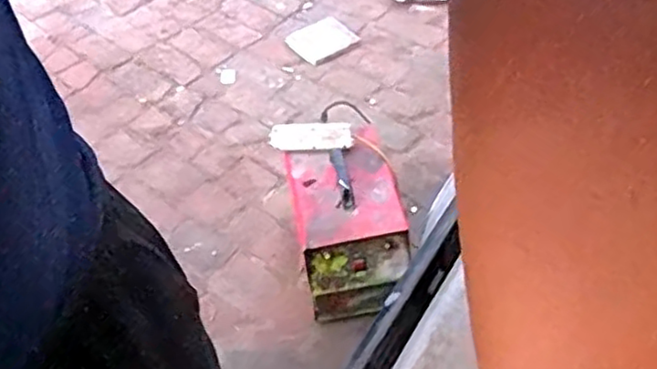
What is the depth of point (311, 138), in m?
1.472
